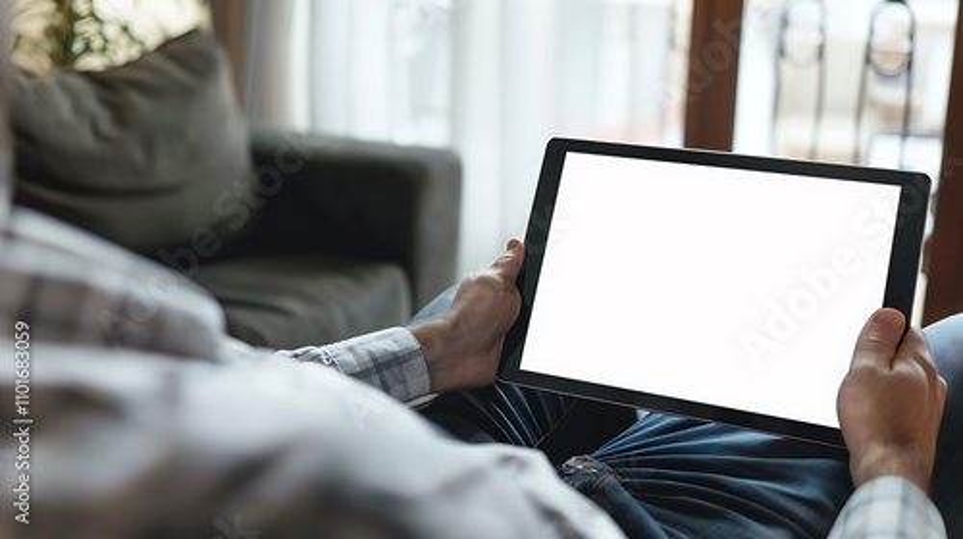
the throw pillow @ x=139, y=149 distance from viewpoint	358 cm
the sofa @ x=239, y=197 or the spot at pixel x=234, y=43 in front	the sofa @ x=239, y=197
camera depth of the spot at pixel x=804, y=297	224 cm
